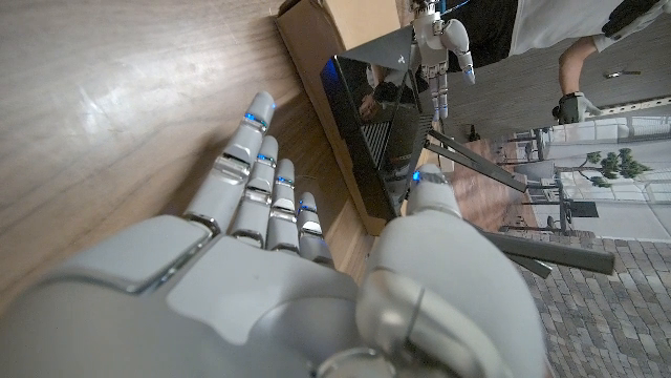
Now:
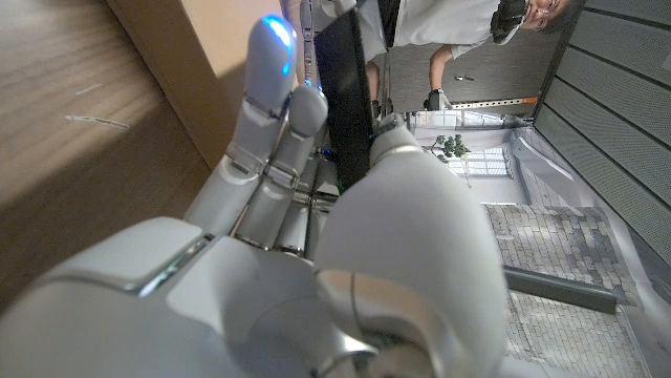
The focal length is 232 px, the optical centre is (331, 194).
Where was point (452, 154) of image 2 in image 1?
[617, 175]
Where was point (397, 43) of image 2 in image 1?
[514, 52]
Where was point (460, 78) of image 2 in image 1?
[615, 74]
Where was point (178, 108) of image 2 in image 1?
[341, 160]
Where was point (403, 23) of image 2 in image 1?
[522, 29]
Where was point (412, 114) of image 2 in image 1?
[543, 131]
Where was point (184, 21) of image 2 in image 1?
hidden
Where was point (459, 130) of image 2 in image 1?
[626, 143]
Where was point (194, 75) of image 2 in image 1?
hidden
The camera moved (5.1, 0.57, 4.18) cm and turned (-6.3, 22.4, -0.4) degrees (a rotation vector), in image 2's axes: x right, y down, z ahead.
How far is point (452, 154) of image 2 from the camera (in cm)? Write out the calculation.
Match in image 1: (617, 175)
Lens distortion: small
With the camera's turn undone = (617, 175) rotated by (6.3, -22.4, 0.4) degrees = (459, 159)
Shift in x = 459 - 452 = 7 px, too small to triangulate
Depth ≈ 91.7 cm
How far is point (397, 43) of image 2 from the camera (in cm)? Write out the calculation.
Match in image 1: (514, 52)
Lens distortion: small, but non-square pixels can throw off triangulation
Depth ≈ 125.0 cm
